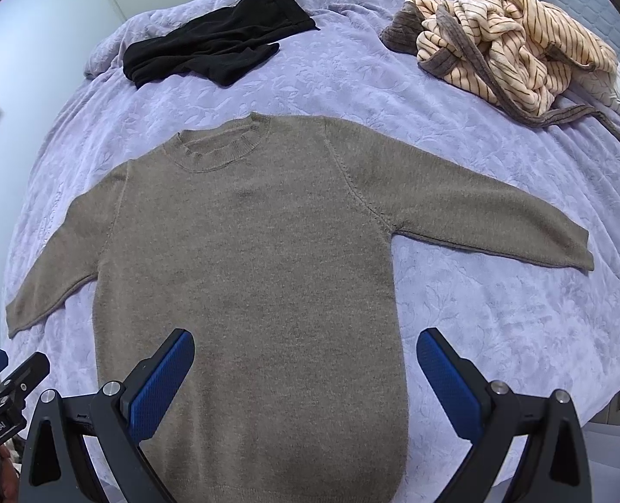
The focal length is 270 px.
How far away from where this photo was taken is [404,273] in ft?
0.884

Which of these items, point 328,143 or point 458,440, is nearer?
point 458,440

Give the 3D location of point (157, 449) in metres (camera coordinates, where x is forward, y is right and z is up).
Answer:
(0.207, -0.177, -0.231)

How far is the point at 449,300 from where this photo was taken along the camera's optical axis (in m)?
0.253

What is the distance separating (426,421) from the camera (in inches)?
8.22

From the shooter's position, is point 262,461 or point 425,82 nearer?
point 262,461

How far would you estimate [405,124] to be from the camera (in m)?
0.337

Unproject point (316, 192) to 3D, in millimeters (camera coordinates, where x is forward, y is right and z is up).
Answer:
(307, 8, 69)

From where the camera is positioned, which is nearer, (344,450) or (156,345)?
(344,450)

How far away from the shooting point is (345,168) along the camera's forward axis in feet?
1.026

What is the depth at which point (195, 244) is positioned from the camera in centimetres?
29.6

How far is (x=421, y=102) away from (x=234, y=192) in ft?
1.046

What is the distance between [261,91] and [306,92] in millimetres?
76

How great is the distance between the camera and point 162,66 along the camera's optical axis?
0.429m

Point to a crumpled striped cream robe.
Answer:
(514, 39)

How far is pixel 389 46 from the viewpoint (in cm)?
41.5

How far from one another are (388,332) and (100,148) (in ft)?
1.869

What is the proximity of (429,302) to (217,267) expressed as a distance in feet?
0.763
